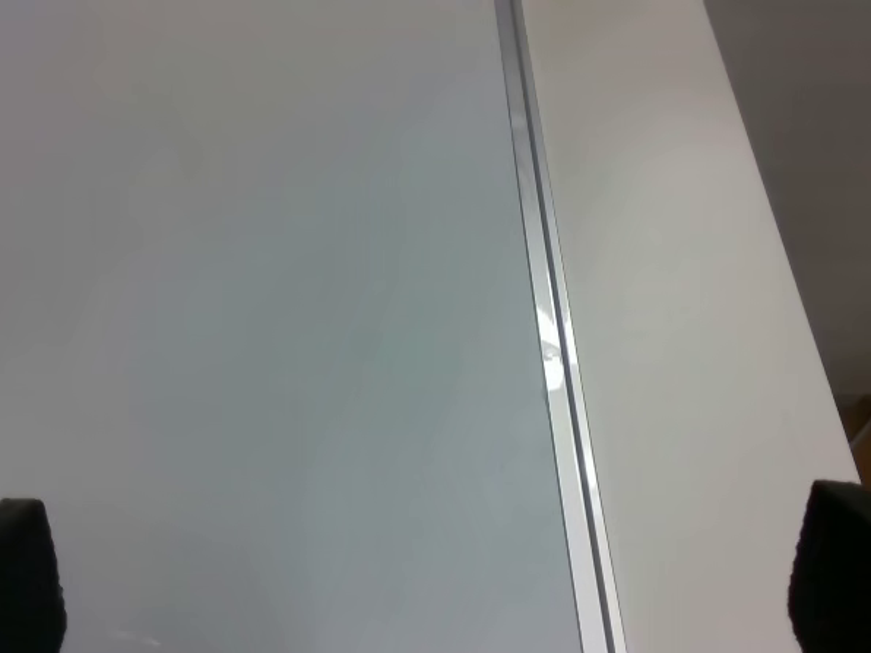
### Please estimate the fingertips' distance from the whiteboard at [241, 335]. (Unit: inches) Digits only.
12.8

